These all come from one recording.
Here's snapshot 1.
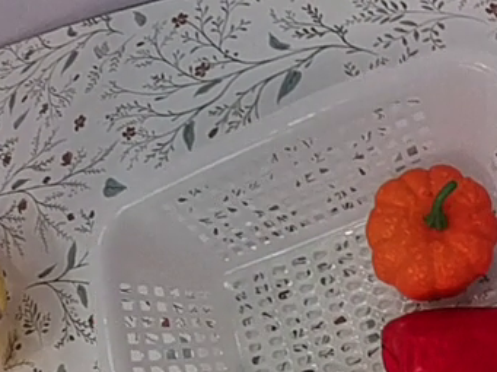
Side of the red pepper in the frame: right.
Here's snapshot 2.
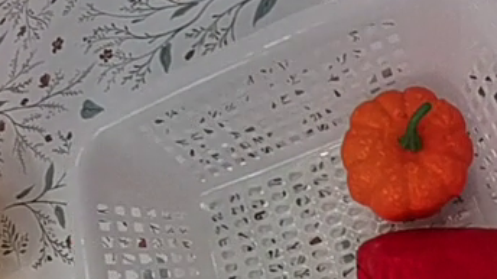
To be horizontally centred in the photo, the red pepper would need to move left.
